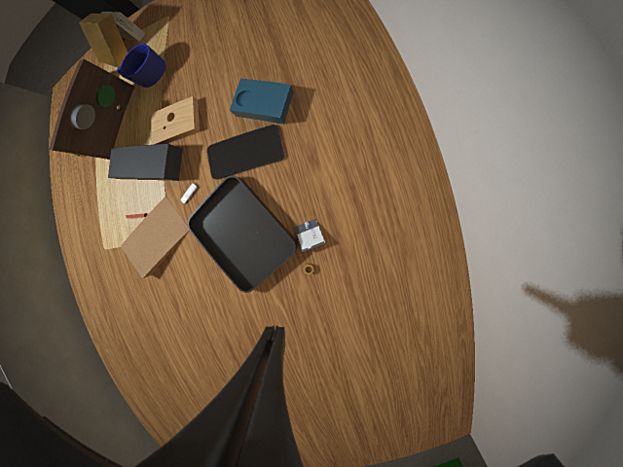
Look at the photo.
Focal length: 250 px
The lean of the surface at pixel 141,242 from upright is 78°.
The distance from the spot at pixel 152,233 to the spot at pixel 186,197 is 122 millimeters.
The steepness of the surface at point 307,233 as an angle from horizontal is 26°.
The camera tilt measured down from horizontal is 83°.
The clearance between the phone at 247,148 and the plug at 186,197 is 40 millimeters.
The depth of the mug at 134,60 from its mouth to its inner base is 75 millimeters.
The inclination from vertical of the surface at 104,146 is 0°.
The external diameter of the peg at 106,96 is 53 millimeters.
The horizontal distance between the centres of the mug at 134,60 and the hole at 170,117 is 189 millimeters.
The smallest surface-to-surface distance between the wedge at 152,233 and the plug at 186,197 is 28 millimeters.
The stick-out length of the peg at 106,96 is 12 millimeters.
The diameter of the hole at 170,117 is 22 millimeters.
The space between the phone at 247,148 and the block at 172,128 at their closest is 47 millimeters.
